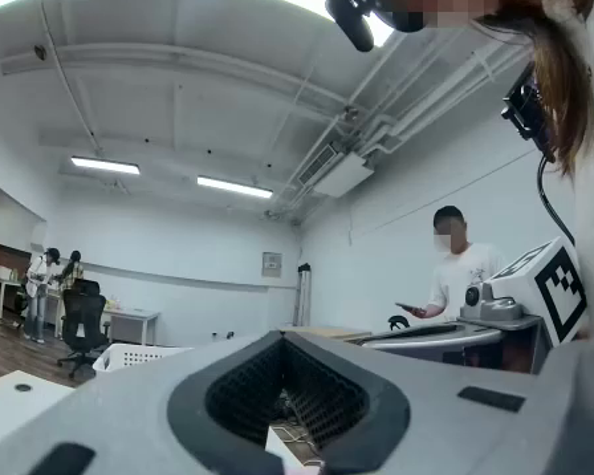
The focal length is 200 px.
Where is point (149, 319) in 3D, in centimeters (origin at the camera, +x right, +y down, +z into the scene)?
(-240.5, 136.0, 266.6)

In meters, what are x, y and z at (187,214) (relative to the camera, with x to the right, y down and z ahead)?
(-2.522, -0.541, 4.225)

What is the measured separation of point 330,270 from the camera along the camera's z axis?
389.7cm

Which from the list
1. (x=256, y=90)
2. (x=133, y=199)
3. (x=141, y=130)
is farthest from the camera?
(x=133, y=199)

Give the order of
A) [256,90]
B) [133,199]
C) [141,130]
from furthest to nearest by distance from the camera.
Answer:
[133,199]
[141,130]
[256,90]

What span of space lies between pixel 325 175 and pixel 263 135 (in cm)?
119.2

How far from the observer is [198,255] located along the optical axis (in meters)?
4.124

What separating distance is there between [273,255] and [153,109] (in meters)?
3.893

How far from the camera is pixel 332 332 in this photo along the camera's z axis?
2.678 metres

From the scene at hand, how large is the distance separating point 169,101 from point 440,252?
13.081 ft

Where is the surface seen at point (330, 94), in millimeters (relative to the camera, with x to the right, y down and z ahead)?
(457, -1816, 2239)

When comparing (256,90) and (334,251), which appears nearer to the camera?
(256,90)

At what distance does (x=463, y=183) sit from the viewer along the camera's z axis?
182.2 centimetres

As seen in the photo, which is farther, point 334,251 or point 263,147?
point 334,251

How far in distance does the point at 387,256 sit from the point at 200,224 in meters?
3.876

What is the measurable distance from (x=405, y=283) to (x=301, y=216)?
332.1 cm

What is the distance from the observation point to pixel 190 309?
3784 mm

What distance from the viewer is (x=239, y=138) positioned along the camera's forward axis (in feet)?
9.895

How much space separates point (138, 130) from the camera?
2548mm

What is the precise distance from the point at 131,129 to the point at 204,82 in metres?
1.726

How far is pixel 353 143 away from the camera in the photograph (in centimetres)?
267.8

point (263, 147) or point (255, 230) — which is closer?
point (263, 147)

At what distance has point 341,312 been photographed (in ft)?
11.138
